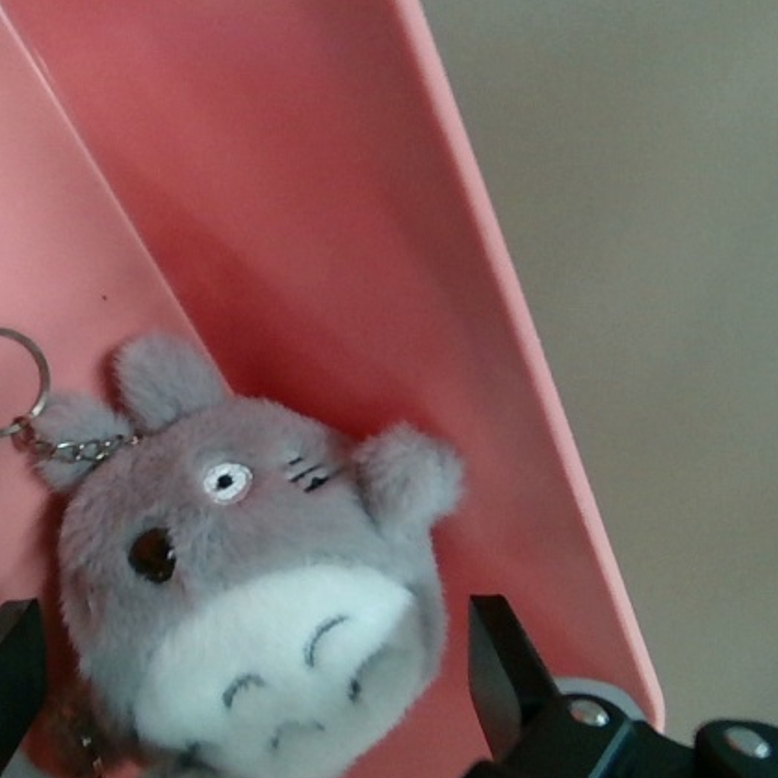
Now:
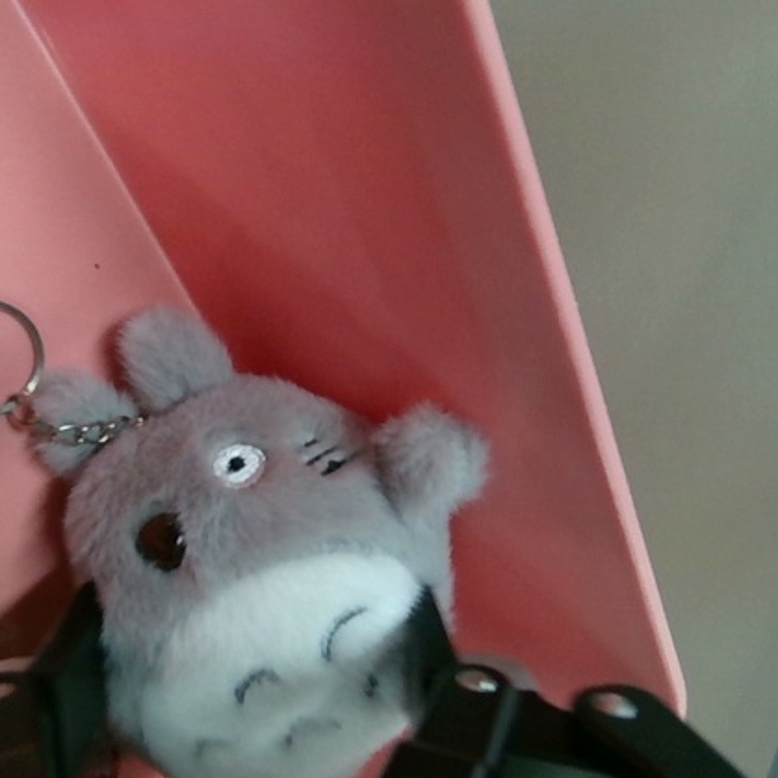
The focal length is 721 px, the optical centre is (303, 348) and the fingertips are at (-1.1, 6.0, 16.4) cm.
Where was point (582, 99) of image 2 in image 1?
[578, 123]
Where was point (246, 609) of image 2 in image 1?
[232, 618]
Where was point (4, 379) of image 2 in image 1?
[12, 402]
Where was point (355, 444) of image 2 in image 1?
[337, 462]
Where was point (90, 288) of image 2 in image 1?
[90, 315]
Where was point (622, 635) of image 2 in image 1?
[595, 637]
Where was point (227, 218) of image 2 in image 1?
[219, 245]
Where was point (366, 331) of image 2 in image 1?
[349, 355]
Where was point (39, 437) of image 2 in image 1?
[40, 455]
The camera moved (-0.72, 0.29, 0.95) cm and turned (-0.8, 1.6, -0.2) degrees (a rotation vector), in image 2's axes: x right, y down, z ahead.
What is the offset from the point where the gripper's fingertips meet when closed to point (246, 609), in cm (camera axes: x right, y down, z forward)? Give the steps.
In image 1: (232, 618)
Lens distortion: small
Without the rotation = (232, 618) rotated by (0.8, -1.6, 0.2) degrees = (211, 607)
Shift in x = 211 - 246 = -35 px
Pixels from centre = 211 - 303 = -92 px
Depth = (focal length × move right - pixels from centre × move ahead) / shift = (721 × (-0.72) - (-92) × 0.95) / (-35) = (-519.12 - (-87.4)) / (-35) = -431.72 / (-35) = 12.3 cm
Right of the camera = (x - centre x) × depth / focal length = (246 - 303) × 12.3 / 721 = -1.0 cm
Down from the camera = (y - centre y) × depth / focal length = (609 - 348) × 12.3 / 721 = 4.5 cm
Offset = (right, down, depth) - fingertips = (-1.0, 4.5, 12.3) - (-1.1, 6.0, 16.4) = (0.1, -1.5, -4.1) cm
Would the fingertips close on that exact spot? no
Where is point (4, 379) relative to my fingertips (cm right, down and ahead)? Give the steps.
In image 1: (12, 402)
Lens distortion: small, but the parallax is too slight for a reliable depth
Depth ≈ 15.1 cm
Right of the camera = (x - centre x) × depth / focal length = (4 - 303) × 15.1 / 721 = -6.3 cm
Down from the camera = (y - centre y) × depth / focal length = (379 - 348) × 15.1 / 721 = 0.6 cm
Offset = (right, down, depth) - fingertips = (-6.3, 0.6, 15.1) - (-1.1, 6.0, 16.4) = (-5.2, -5.4, -1.3) cm
Would the fingertips close on that exact spot? no
